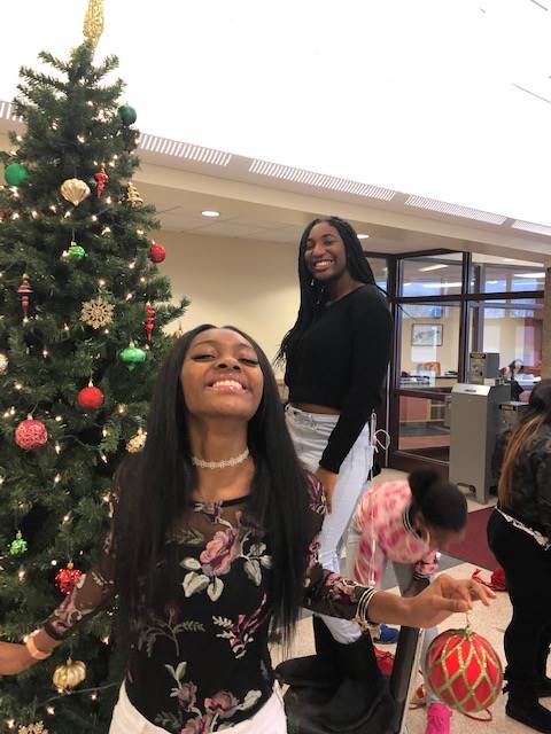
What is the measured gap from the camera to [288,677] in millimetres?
1866

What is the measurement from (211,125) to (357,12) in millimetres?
1193

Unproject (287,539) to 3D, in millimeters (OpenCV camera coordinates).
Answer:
(23, 324, 1022)

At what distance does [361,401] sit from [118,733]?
957 mm

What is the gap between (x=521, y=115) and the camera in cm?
431

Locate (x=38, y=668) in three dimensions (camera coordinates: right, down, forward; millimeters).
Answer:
(-670, 852, 1540)

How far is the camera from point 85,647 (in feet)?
5.34

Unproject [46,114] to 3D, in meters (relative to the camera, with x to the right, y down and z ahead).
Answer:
(-0.65, -0.72, 1.55)

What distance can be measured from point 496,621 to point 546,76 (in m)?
3.84

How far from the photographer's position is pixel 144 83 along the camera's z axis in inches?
104

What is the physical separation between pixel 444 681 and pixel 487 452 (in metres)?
4.90

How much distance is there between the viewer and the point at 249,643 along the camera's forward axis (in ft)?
3.35

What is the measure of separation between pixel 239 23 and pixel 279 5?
0.28 m

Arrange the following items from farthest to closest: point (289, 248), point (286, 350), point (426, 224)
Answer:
point (289, 248) → point (426, 224) → point (286, 350)

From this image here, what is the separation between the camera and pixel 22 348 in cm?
149

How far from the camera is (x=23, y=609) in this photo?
1.53 m

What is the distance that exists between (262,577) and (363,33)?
3.35m

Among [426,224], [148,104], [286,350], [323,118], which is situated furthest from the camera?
[426,224]

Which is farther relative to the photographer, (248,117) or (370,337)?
(248,117)

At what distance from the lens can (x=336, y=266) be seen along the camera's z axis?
1.69m

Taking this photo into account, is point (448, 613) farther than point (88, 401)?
No

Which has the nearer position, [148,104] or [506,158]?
[148,104]

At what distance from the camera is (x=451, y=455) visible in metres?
5.85
